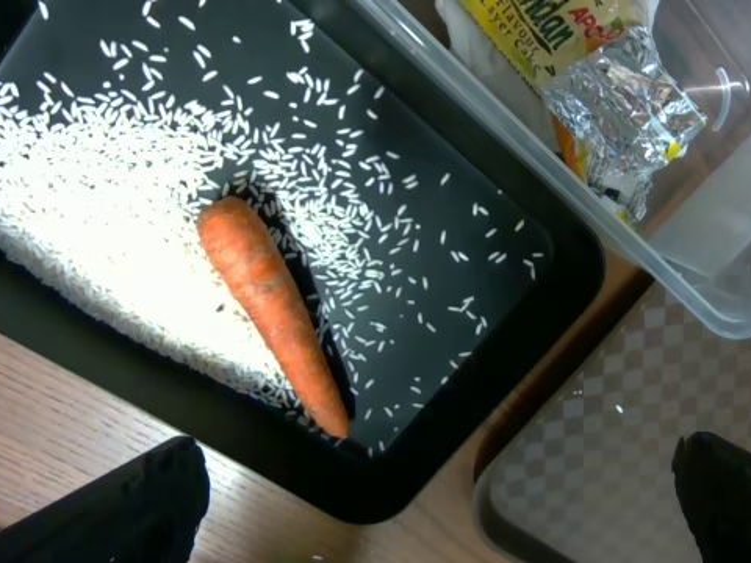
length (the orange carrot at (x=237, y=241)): 5.2 in
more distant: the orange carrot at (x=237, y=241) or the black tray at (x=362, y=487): the black tray
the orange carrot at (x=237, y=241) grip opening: 0.9 in
